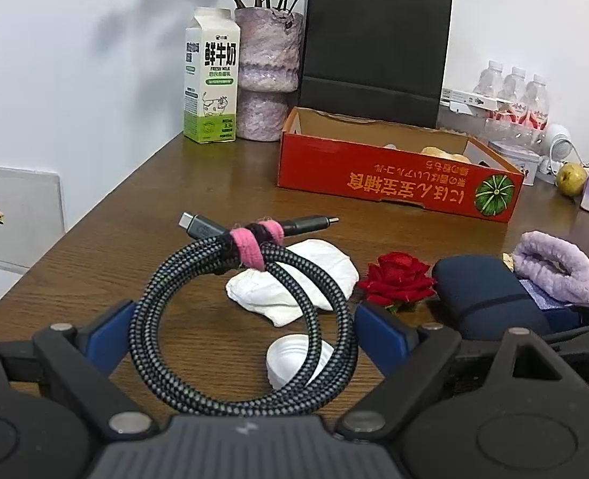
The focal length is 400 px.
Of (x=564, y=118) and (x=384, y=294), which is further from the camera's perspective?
(x=564, y=118)

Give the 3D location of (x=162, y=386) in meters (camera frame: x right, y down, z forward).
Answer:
(-0.040, 0.047, 0.116)

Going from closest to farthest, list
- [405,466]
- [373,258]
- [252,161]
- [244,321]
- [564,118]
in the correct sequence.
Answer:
[405,466], [244,321], [373,258], [252,161], [564,118]

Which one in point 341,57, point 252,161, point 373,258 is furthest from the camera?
point 341,57

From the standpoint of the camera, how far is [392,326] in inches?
4.75

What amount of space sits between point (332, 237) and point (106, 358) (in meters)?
0.30

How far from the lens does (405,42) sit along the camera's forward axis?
0.62m

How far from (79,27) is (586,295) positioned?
38.71 inches

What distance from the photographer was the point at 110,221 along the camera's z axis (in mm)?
368

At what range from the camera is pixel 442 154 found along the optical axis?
0.55 m

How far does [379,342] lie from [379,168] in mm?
378

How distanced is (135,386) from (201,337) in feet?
0.19

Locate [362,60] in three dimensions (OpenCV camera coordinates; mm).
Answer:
(126, -309, 641)

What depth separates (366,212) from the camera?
46.5cm

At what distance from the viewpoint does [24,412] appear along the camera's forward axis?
5.3 cm

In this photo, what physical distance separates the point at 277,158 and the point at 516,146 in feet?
1.67

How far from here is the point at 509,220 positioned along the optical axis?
507 millimetres

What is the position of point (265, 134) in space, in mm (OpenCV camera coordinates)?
(-50, -189, 701)

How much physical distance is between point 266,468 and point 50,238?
108.9 centimetres

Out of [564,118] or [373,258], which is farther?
[564,118]

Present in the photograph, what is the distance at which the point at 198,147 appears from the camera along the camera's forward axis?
0.63 m

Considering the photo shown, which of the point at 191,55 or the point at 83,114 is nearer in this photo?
the point at 191,55

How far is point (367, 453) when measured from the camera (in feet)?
0.18
